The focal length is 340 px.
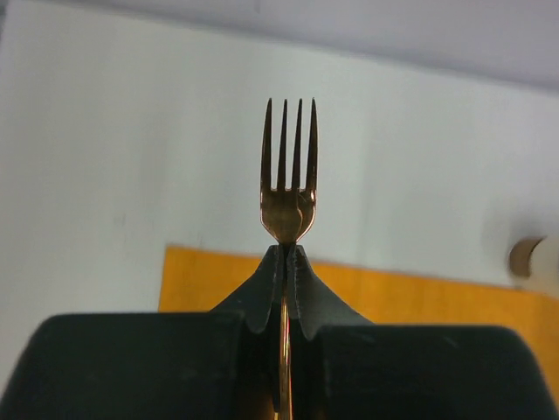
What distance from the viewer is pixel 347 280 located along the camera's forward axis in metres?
0.398

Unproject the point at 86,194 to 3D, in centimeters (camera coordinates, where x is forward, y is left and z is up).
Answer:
(38.4, 22.5, 1.8)

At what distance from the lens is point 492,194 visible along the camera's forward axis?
0.431m

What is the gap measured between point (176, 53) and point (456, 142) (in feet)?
1.207

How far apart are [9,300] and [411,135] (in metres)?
0.499

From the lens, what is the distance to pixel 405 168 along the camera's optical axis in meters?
0.424

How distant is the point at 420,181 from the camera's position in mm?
424

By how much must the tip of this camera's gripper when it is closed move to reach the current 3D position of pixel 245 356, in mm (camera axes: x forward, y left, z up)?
(-104, 6, 0)

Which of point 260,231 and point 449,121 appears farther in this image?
point 449,121

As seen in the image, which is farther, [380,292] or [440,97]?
[440,97]

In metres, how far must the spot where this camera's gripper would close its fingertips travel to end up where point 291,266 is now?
0.034

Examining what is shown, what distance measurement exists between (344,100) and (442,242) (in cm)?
21.4

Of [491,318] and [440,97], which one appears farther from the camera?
[440,97]

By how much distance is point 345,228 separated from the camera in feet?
1.334

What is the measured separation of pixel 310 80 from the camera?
0.426m

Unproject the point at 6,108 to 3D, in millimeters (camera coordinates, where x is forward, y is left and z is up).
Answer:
(385, 317, 116)

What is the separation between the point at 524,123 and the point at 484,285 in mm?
223

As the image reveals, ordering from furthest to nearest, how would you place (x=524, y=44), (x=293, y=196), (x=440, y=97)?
1. (x=440, y=97)
2. (x=524, y=44)
3. (x=293, y=196)

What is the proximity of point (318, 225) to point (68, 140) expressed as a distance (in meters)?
0.305

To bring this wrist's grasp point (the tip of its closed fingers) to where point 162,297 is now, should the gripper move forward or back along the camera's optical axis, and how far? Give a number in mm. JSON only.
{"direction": "forward", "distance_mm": 227}

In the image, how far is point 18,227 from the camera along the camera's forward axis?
0.372 m

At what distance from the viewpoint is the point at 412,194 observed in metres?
0.421

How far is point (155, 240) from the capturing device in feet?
1.262

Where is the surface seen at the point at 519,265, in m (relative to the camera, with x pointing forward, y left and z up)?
(0.421, -0.294, -0.068)

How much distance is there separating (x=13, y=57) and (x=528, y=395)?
53.3cm

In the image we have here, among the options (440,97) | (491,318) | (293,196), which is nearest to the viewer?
(293,196)

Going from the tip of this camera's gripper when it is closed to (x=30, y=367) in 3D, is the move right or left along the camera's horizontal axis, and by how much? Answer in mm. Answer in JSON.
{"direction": "left", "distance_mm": 25}
